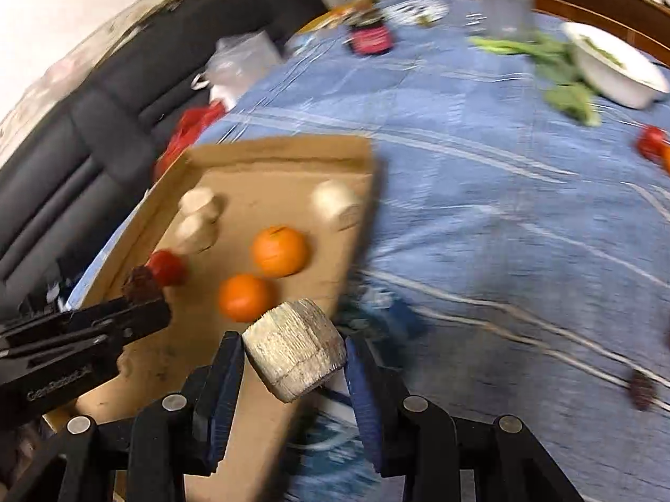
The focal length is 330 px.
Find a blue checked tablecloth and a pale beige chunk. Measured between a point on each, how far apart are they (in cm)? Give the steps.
Blue checked tablecloth: at (509, 207), depth ~ 19.5 cm
Pale beige chunk: at (293, 354), depth ~ 10.4 cm
Gap in the image plane ~ 16.9 cm
Depth gap = 19.5 - 10.4 = 9.1 cm
Distance = sqrt(gap in the image plane**2 + depth gap**2) = sqrt(16.9**2 + 9.1**2) = 19.2 cm
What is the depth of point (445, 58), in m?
0.323
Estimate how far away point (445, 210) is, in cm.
21.0
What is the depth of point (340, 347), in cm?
10.9
